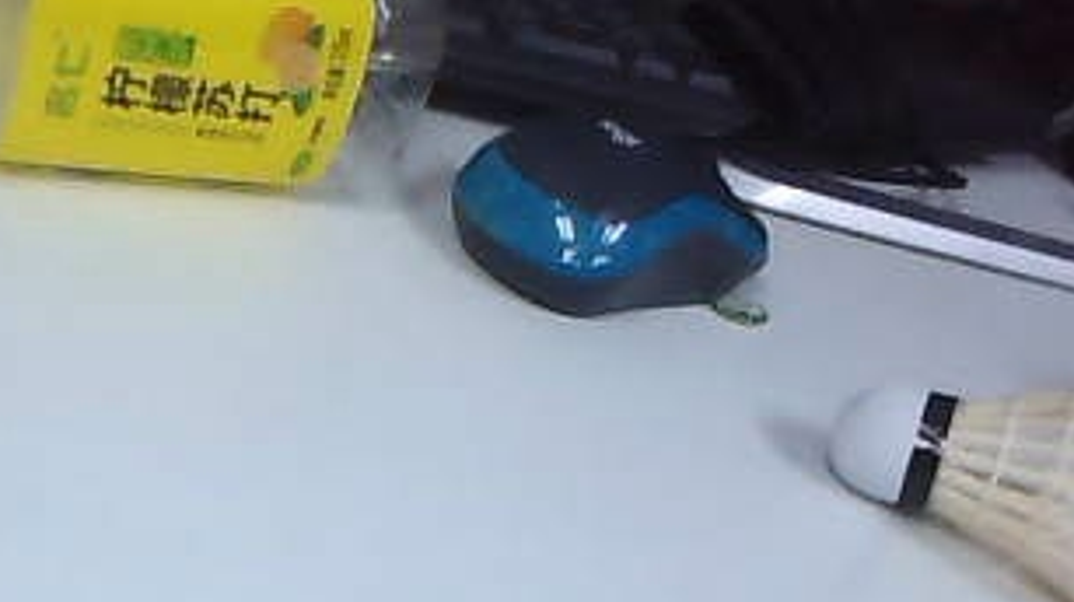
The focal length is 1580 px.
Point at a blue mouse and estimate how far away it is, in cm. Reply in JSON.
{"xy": [596, 215], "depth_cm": 38.0}
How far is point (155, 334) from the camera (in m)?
0.33
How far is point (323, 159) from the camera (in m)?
0.39
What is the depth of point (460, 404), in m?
0.34
